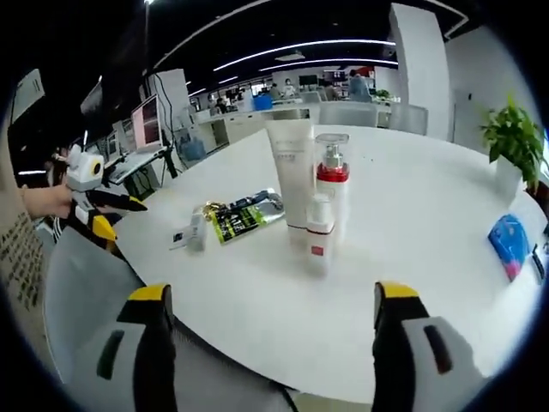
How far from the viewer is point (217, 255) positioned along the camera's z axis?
293mm

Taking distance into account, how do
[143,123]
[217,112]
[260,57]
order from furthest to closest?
[260,57] > [217,112] > [143,123]

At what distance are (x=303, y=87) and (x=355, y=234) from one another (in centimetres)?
562.5

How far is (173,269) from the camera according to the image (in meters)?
0.275

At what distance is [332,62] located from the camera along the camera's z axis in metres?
4.151

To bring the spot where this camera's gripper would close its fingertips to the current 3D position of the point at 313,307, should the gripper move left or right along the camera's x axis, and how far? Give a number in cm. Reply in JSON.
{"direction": "right", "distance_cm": 3.8}

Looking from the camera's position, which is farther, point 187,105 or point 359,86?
point 187,105

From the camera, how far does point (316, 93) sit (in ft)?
9.560

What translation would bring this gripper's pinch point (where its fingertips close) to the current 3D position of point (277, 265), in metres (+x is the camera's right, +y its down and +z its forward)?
(-0.004, 0.034, 0.129)

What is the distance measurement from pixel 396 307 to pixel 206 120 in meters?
3.866

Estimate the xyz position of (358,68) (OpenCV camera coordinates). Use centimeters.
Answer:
(273.6, -435.4, 399.3)

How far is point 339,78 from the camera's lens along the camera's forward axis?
365.0cm

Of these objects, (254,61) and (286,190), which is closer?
(286,190)

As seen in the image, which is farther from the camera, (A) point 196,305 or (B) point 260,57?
(B) point 260,57

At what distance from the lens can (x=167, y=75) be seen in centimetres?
312.1

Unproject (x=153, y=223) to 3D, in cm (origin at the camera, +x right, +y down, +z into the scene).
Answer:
(-32.6, 5.0, 41.3)

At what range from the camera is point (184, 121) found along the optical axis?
3.473 meters

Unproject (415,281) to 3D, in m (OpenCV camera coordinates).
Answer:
(0.198, 0.105, 0.175)

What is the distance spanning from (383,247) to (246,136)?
2.962 meters

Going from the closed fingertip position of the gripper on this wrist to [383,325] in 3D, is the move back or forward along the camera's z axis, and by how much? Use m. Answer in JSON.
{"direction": "back", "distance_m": 0.069}

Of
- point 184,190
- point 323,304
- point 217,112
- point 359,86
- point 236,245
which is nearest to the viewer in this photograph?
point 323,304

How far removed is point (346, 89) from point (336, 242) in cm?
464.1

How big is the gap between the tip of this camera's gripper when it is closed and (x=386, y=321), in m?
0.081

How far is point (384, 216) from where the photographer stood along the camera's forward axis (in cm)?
29.3

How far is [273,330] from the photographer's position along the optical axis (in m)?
0.174

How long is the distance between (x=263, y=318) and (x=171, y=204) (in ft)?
1.445

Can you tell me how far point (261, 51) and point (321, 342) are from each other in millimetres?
5605
